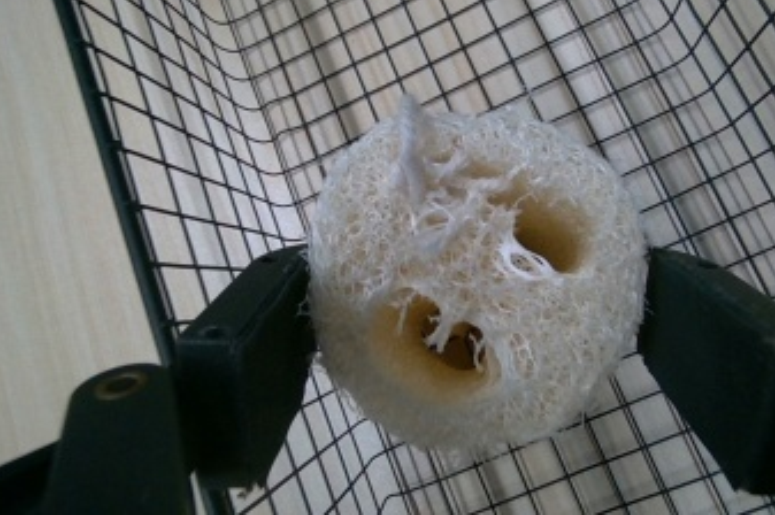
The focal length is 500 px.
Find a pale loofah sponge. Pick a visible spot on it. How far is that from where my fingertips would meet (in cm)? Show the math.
Where the fingertips would meet: pixel (468, 268), depth ≈ 11.2 cm
Pale loofah sponge: pixel (474, 244), depth ≈ 7.3 cm
Forward = object depth - fingertip depth = 7.3 - 11.2 = -3.9 cm
Right of the fingertips ≈ -0.2 cm
Down from the fingertips ≈ -0.6 cm
Distance = sqrt(forward^2 + right^2 + down^2) = sqrt((-3.9)^2 + (-0.2)^2 + (-0.6)^2) = 4.0 cm
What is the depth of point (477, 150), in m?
0.071
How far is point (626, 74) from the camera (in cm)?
16.4
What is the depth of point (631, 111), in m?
0.162
